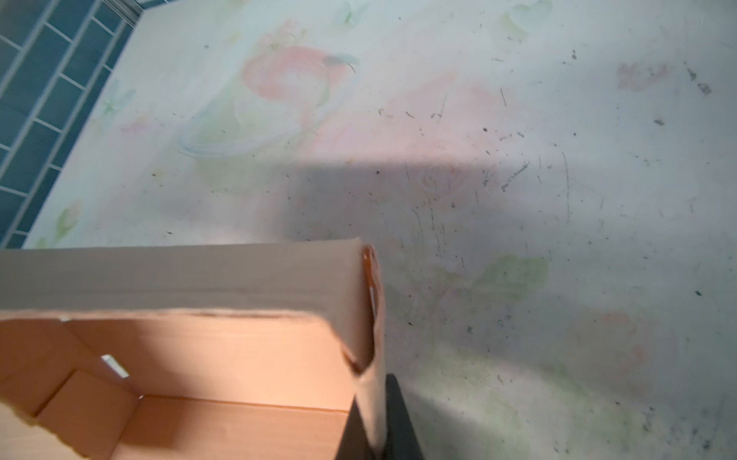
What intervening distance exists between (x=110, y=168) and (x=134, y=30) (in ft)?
1.06

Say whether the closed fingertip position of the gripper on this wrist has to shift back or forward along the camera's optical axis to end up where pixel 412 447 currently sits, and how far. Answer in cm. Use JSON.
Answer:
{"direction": "back", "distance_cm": 3.0}

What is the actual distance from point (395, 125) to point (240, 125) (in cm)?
20.8

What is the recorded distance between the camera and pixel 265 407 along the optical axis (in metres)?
0.14

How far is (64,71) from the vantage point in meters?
0.50

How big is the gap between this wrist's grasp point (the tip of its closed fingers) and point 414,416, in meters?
0.11

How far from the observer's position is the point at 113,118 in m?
0.45

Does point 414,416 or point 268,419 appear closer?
point 268,419

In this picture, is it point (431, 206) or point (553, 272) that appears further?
point (431, 206)

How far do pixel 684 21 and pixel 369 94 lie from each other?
24.1 centimetres

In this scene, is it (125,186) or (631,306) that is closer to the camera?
(631,306)

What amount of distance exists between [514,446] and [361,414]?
0.448 ft

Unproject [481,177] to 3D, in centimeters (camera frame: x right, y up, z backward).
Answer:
(8.4, 4.7, -20.5)

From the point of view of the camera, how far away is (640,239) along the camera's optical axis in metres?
0.16

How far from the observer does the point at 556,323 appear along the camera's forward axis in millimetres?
164

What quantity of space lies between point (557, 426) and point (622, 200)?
0.457 ft

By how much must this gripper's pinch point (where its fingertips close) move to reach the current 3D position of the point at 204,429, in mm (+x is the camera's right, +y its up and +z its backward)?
(-88, -41, -40)

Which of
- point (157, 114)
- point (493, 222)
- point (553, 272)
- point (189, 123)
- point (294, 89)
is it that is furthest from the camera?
point (157, 114)

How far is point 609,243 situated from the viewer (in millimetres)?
166

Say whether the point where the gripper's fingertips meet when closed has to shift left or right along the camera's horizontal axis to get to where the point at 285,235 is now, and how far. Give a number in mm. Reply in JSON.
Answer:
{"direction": "left", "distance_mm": 87}

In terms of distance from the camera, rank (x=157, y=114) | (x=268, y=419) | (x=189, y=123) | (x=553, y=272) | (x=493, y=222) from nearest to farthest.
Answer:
(x=268, y=419) → (x=553, y=272) → (x=493, y=222) → (x=189, y=123) → (x=157, y=114)

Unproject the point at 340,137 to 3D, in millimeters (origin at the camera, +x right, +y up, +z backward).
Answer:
(-35, 99, -266)

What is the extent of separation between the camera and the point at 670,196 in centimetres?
16.2

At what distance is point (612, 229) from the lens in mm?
168

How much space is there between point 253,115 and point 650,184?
1.250 feet

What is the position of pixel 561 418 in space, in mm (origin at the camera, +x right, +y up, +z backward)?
(108, -97, -151)

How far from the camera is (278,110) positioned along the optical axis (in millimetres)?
310
